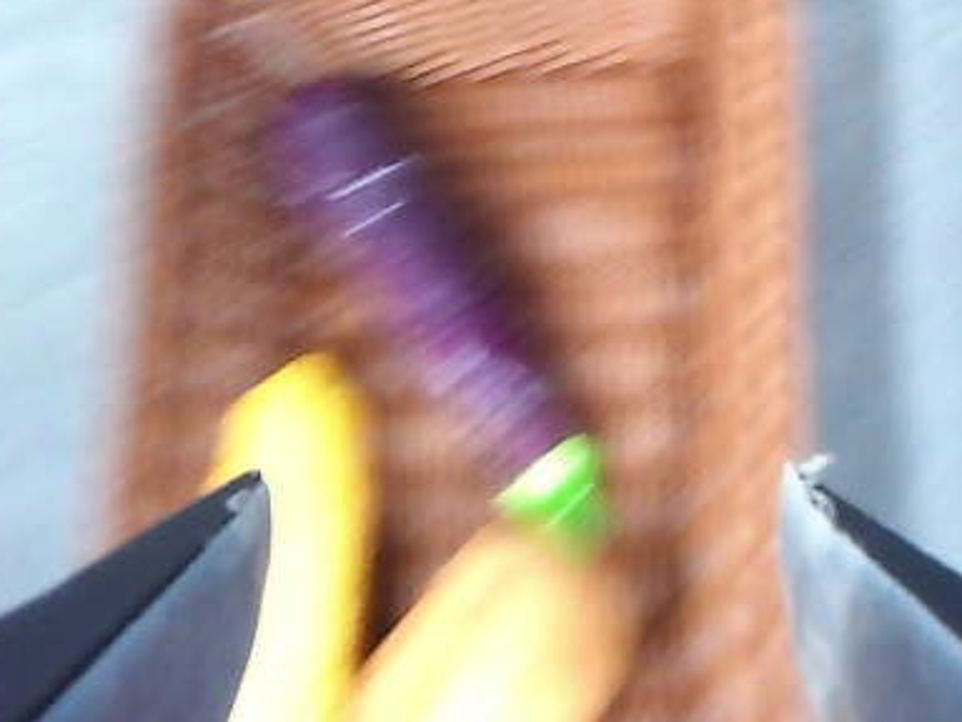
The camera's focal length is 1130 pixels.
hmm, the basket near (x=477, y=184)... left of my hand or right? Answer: Left
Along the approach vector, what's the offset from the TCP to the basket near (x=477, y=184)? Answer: 23.5 cm
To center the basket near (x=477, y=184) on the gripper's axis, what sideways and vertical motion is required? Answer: Left 2.2 cm and down 3.0 cm
